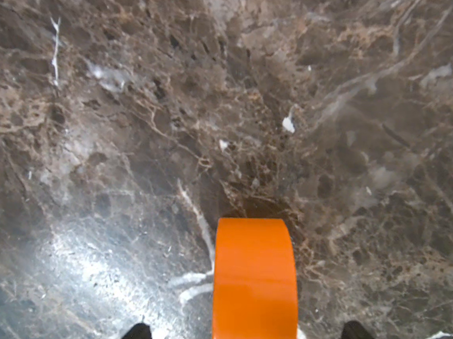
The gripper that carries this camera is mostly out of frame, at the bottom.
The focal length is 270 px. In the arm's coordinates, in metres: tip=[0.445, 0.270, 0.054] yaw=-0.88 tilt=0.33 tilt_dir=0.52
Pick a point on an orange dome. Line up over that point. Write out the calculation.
Orange dome: at (254, 298)
Going straight down, the gripper lands at: (247, 337)
Offset right in the image ≈ 0.002 m
Offset up in the image ≈ 0.012 m
Image right, in the arm's axes = (cos(yaw), sin(yaw)) = (cos(-0.88), sin(-0.88)) = (0.637, -0.771)
Image up, in the arm's axes = (-sin(yaw), cos(yaw)) = (0.771, 0.637)
Move = offset right * image right + offset up * image up = 0.002 * (0.637, -0.771) + 0.012 * (0.771, 0.637) = (0.011, 0.006) m
Goal = tip + move = (0.445, 0.270) + (0.011, 0.006) = (0.456, 0.276) m
Length of the move = sqrt(0.011^2 + 0.006^2) = 0.013 m
Lined up already (within 0.02 m)? 0.013 < 0.02, so yes
